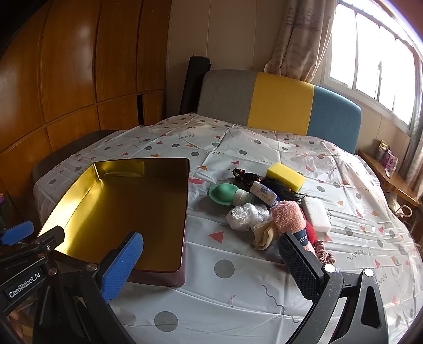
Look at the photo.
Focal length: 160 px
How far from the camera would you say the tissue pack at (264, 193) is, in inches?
About 11 inches
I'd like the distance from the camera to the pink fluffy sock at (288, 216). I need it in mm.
About 226 millimetres
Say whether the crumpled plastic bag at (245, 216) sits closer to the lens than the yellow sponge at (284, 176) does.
Yes
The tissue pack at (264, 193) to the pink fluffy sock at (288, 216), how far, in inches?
About 3 inches
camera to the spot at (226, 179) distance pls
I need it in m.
About 0.41 metres
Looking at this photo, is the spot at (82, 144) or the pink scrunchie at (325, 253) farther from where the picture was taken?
The spot at (82, 144)
